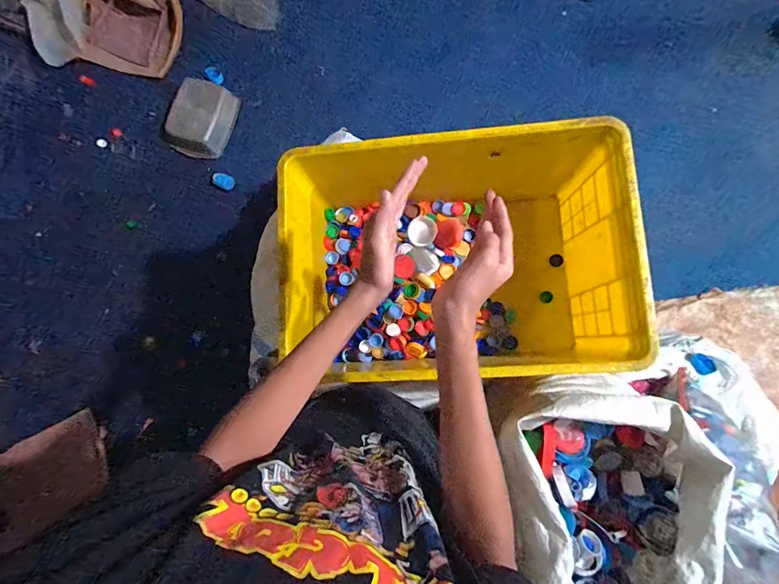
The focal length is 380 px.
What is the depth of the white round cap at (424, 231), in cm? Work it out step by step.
Edge pixels: (421, 215), (421, 247)
Real span ~ 4.5 cm
Apparent span = 247 - 215 = 32 px
Distance from the camera = focal length * real span / apparent span = 380 * 4.5 / 32 = 53.4 cm
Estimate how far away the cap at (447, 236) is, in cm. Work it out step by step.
Edge pixels: (449, 218), (449, 249)
Real span ~ 4.6 cm
Apparent span = 249 - 218 = 31 px
Distance from the camera = focal length * real span / apparent span = 380 * 4.6 / 31 = 56.4 cm
